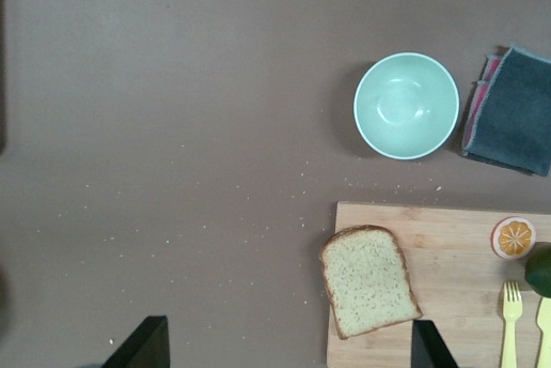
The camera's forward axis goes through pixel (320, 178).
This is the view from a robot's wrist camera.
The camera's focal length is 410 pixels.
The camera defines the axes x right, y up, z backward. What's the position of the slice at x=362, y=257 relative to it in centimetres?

[5.3, -10.0, -52.4]

